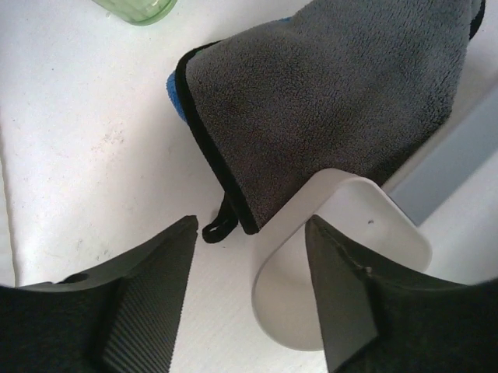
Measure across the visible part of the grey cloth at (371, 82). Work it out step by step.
Actual size ≈ 14.5 cm
Edge pixels: (202, 148), (465, 46)
Apparent size = √((465 - 202)² + (148 - 46)²) = 282 px
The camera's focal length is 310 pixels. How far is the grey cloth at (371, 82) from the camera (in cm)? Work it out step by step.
Distance from the camera = focal length × actual size / apparent size = 310 × 14.5 / 282 = 15.9 cm
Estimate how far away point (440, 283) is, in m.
0.070
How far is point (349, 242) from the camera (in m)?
0.106
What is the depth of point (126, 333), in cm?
6.9
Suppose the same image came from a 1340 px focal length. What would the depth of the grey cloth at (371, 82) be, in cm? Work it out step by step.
Distance from the camera = focal length × actual size / apparent size = 1340 × 14.5 / 282 = 68.9 cm
